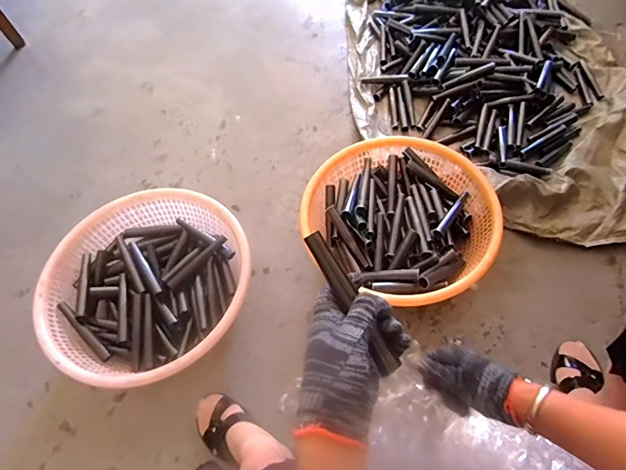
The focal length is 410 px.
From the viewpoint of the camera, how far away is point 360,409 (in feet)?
1.04

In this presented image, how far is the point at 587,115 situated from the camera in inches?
41.89

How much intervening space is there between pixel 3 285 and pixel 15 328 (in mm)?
131

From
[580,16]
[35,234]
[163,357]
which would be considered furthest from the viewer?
[580,16]

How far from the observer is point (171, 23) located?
4.620ft

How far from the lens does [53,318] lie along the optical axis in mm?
818

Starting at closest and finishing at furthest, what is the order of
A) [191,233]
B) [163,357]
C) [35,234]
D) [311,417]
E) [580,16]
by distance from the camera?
[311,417], [163,357], [191,233], [35,234], [580,16]

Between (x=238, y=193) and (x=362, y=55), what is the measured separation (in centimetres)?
59.3

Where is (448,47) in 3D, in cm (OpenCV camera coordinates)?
(38.7, -53.1, 114.3)

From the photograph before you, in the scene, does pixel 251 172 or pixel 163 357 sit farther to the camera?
pixel 251 172

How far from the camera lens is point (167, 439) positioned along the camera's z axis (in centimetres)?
78.3

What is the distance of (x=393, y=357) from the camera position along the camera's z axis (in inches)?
14.67

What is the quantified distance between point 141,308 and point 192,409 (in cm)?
22.2

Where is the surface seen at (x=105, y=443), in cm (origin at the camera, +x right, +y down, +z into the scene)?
(-38.5, 38.8, 79.5)

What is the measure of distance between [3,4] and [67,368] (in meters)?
1.45

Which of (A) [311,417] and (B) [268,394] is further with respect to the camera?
(B) [268,394]

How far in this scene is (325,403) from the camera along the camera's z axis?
0.31 m

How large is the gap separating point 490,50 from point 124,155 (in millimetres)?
1075

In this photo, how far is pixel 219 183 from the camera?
1081 millimetres

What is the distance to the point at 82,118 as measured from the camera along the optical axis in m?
1.25

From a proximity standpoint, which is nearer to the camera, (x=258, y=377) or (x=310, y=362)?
(x=310, y=362)

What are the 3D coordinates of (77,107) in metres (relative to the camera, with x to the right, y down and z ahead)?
(-0.695, -0.380, 1.272)

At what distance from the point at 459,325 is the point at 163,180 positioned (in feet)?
2.64
